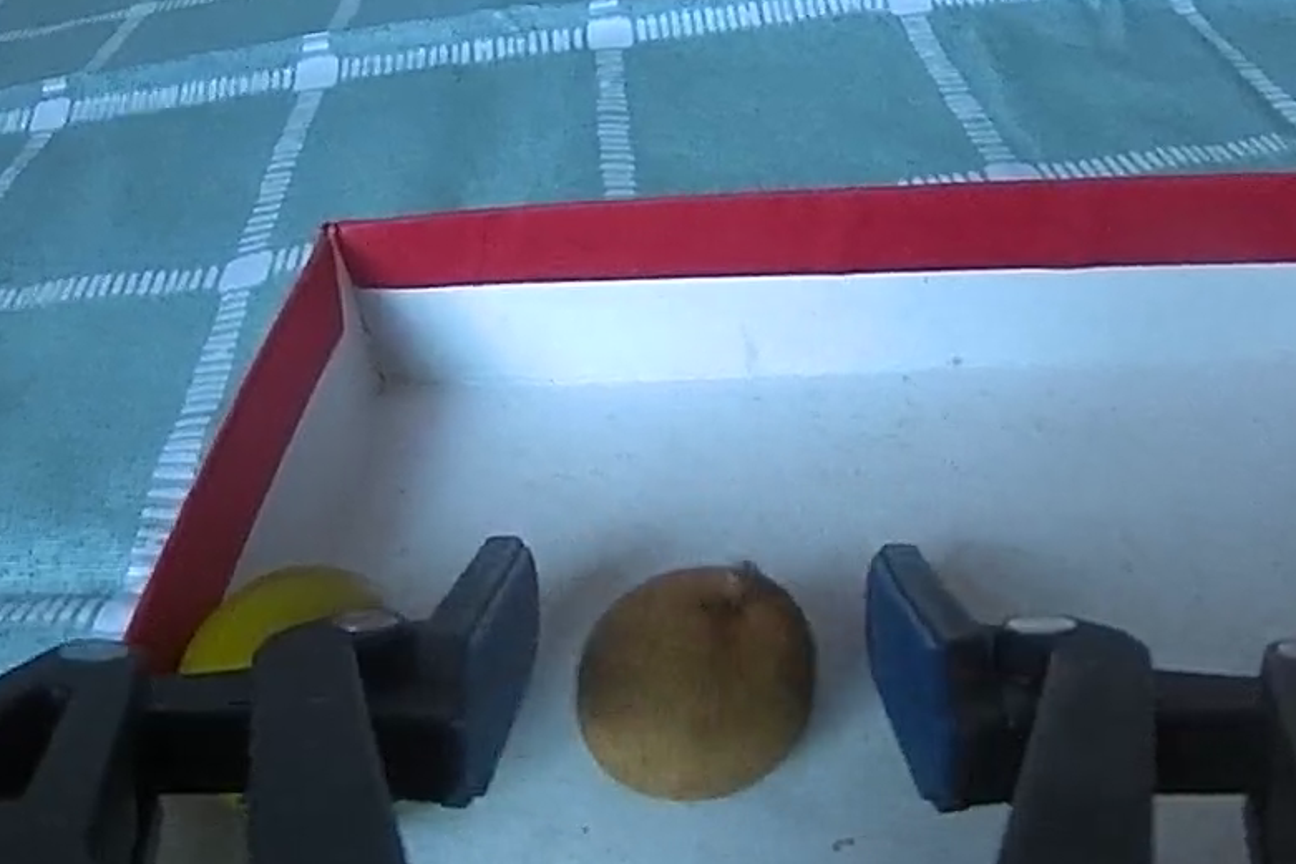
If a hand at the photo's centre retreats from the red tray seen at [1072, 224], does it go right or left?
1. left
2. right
1.
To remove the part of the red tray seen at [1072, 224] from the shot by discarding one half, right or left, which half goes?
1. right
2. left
1.
